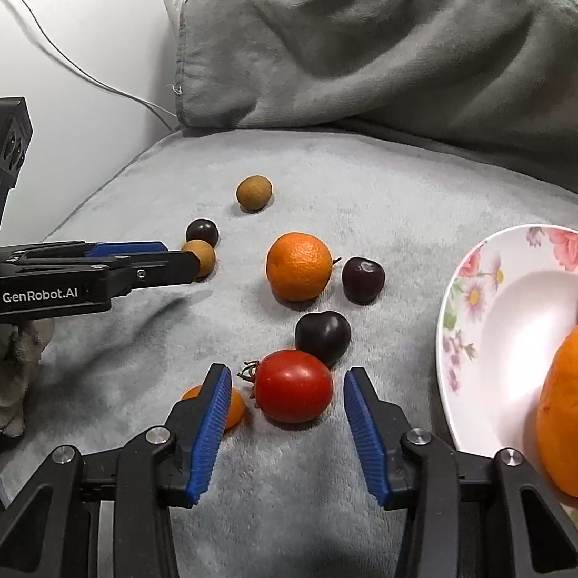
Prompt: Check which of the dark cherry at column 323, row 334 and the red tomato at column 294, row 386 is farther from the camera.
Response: dark cherry

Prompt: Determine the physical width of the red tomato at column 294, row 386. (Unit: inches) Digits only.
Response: 1.2

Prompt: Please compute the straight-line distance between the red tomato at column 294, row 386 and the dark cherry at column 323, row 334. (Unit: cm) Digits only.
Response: 3.2

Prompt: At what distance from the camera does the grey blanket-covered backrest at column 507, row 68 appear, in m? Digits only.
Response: 0.167

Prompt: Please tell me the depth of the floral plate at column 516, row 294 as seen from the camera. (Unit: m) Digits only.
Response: 0.140

